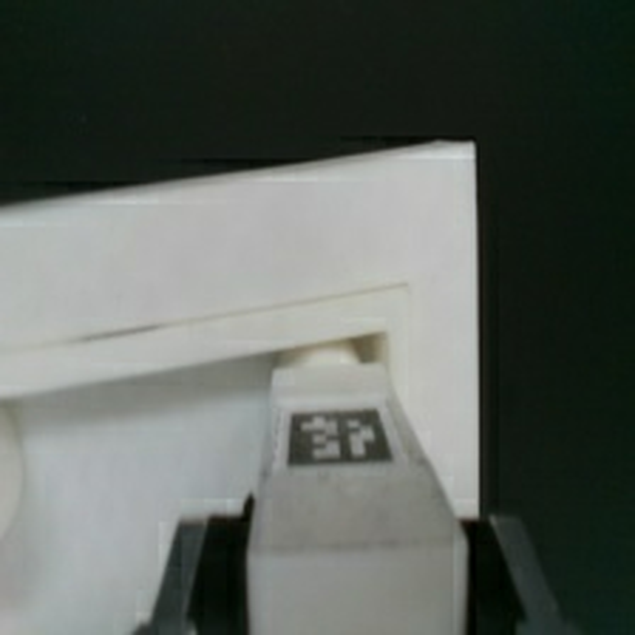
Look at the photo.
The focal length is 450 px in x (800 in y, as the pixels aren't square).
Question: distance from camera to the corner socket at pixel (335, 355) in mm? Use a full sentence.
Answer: The z-distance from the camera to the corner socket at pixel (335, 355) is 132 millimetres.

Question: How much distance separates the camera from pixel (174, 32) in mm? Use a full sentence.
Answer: The distance from the camera to pixel (174, 32) comes out to 141 millimetres.

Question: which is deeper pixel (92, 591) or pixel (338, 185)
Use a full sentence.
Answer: In this photo, of pixel (92, 591) and pixel (338, 185), the more distant one is pixel (92, 591).

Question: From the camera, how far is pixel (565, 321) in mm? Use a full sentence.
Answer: The camera depth at pixel (565, 321) is 166 millimetres.

